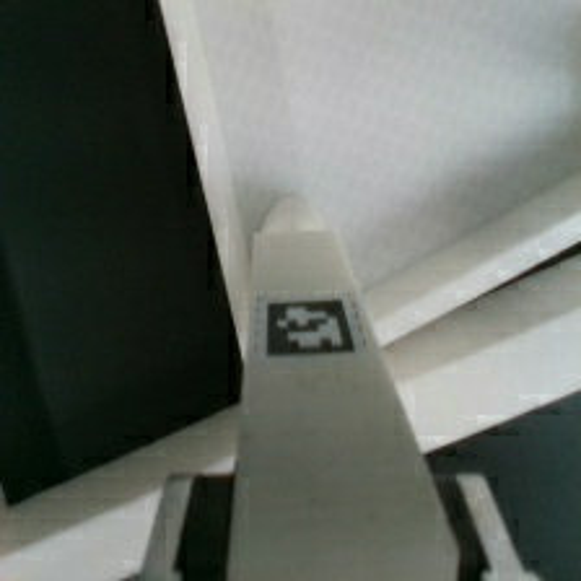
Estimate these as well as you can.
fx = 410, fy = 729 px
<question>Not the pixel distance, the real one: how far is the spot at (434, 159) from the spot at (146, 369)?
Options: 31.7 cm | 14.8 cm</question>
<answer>14.8 cm</answer>
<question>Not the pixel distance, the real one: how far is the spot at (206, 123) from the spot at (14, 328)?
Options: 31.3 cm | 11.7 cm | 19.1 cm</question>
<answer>11.7 cm</answer>
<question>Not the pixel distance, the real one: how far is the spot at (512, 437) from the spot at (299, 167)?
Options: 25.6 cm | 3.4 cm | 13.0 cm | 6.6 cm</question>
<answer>13.0 cm</answer>
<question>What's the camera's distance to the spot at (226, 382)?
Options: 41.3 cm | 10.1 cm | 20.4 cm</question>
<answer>20.4 cm</answer>
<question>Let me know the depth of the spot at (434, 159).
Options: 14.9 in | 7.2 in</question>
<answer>7.2 in</answer>
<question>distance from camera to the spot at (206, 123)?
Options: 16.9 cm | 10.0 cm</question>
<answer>16.9 cm</answer>
